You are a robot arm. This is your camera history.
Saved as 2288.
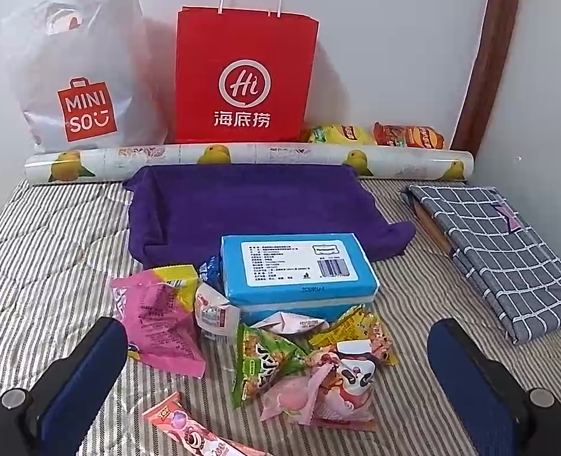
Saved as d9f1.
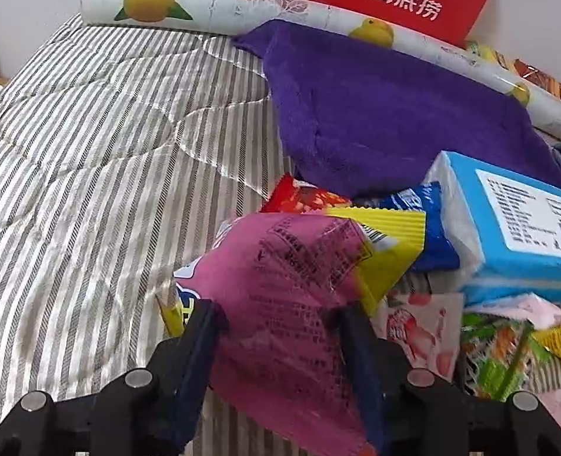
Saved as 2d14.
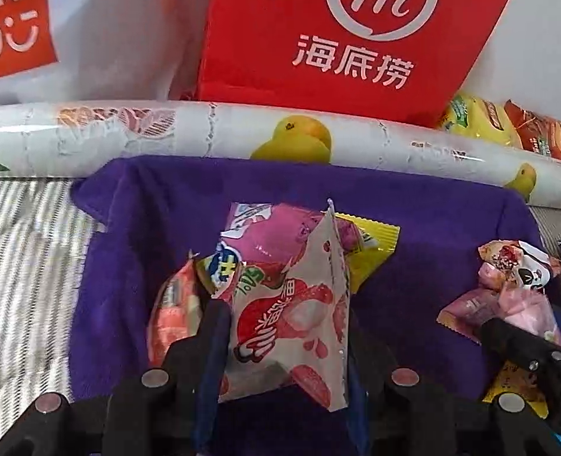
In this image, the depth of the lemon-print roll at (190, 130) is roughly 212 mm.
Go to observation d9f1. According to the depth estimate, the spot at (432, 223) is 204 mm from the camera.
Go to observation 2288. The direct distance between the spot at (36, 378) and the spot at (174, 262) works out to 199 mm.
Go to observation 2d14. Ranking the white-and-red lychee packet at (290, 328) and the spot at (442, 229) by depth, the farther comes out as the spot at (442, 229).
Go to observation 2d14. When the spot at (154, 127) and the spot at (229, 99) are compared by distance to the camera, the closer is the spot at (154, 127).
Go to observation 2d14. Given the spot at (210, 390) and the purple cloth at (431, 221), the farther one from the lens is the purple cloth at (431, 221).
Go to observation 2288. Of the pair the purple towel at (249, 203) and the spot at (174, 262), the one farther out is the purple towel at (249, 203).
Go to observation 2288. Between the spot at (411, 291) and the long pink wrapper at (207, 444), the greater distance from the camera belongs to the spot at (411, 291).
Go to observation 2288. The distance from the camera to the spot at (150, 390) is 289 mm.
